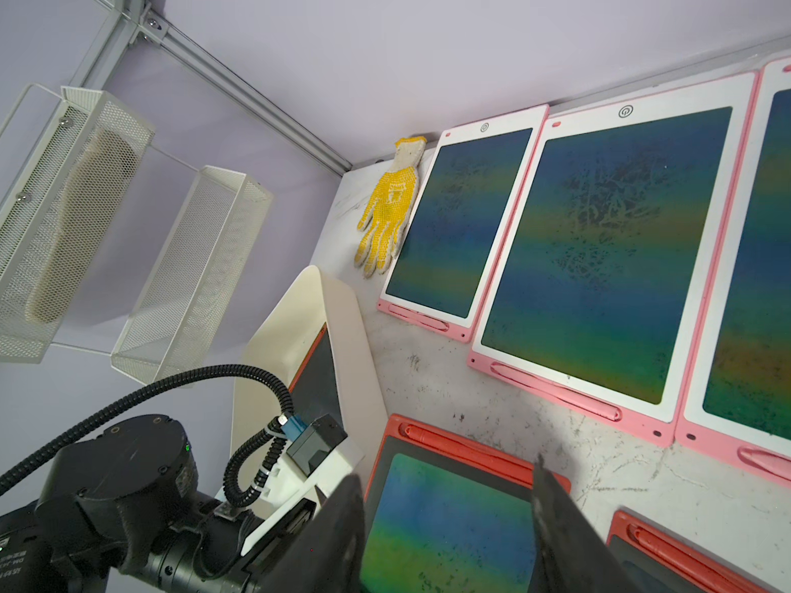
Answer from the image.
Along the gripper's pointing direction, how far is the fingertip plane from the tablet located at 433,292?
33 centimeters forward.
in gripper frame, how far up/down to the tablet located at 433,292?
10 centimeters down.
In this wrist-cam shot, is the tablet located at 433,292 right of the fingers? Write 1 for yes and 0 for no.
0
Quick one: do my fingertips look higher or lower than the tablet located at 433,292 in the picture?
Lower.
